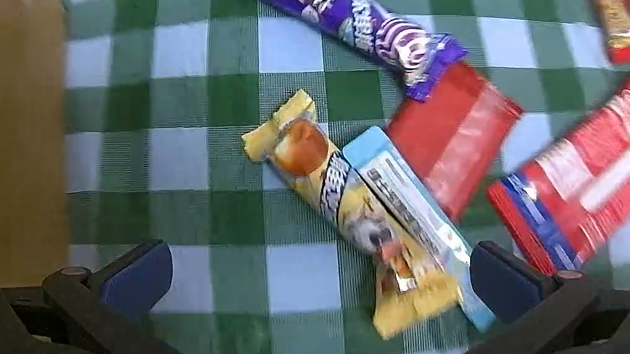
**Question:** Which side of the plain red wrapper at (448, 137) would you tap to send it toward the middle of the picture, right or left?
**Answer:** Right.

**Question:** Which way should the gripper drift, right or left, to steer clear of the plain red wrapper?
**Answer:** Left.

